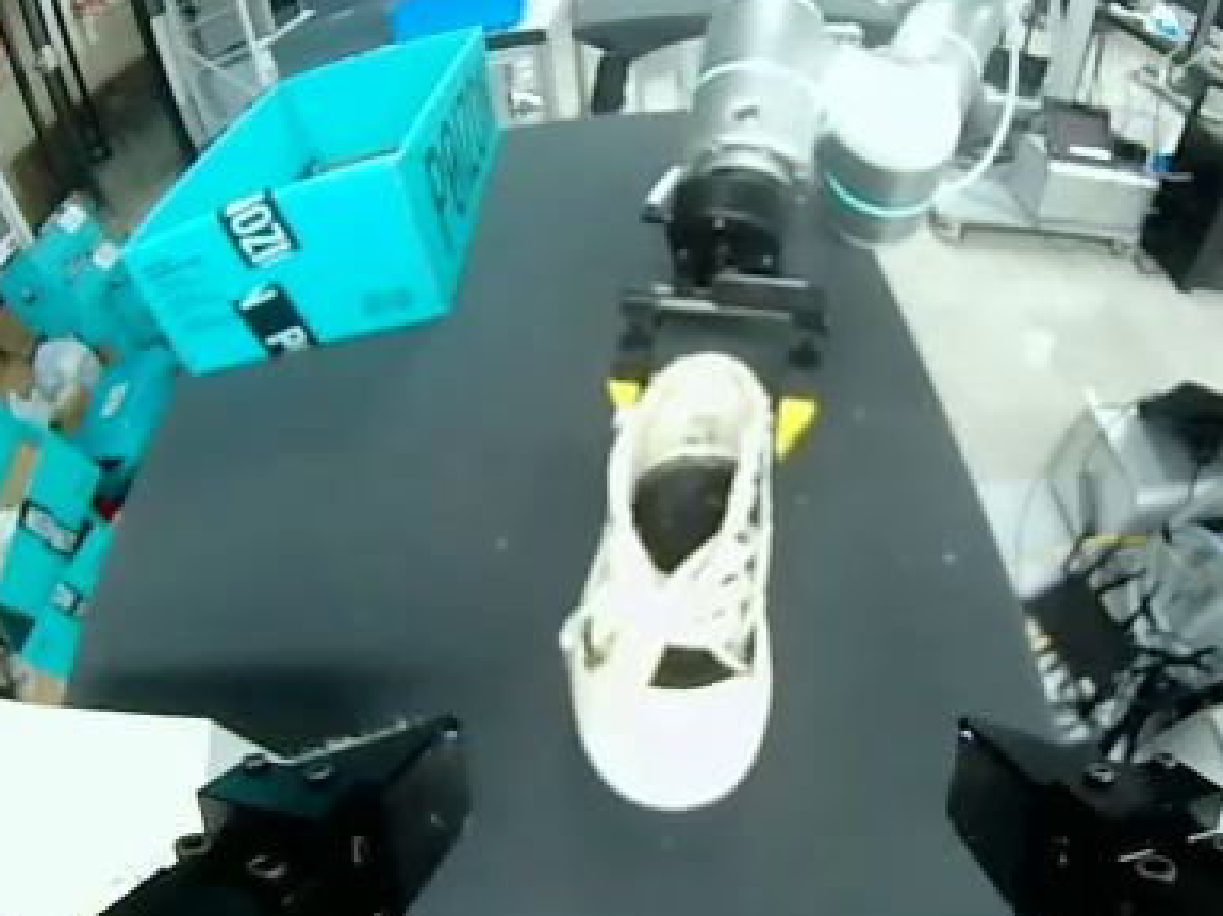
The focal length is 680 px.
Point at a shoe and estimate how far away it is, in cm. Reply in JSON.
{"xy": [668, 636], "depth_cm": 29.0}
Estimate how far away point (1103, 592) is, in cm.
103.6
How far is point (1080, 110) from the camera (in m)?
1.618
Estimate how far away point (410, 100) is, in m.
0.681
